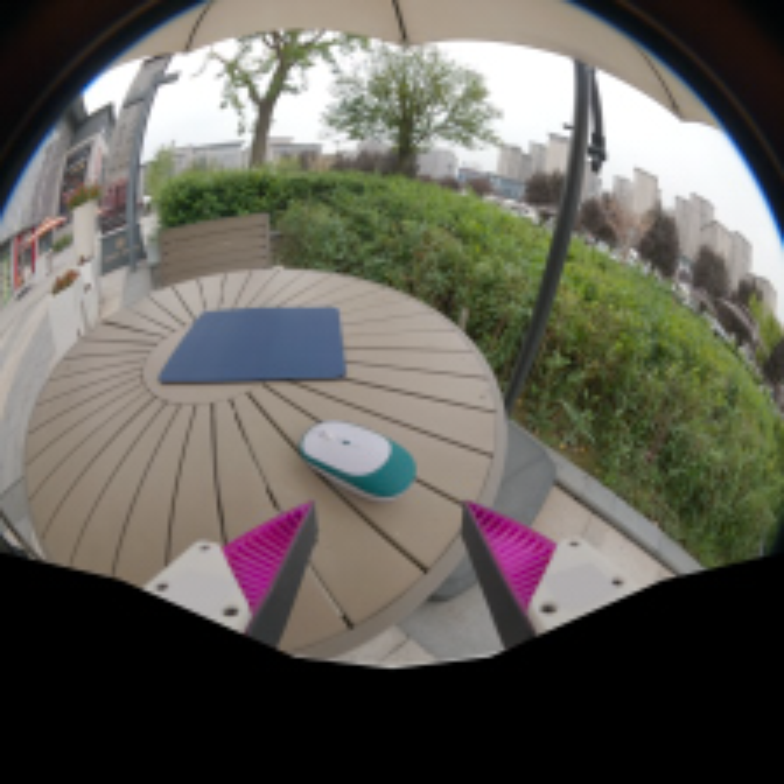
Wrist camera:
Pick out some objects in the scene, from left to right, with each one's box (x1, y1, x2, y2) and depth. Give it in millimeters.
wooden bench: [154, 214, 273, 287]; 997 mm
dark blue mouse pad: [158, 308, 346, 385]; 404 mm
white and teal mouse: [301, 420, 416, 500]; 245 mm

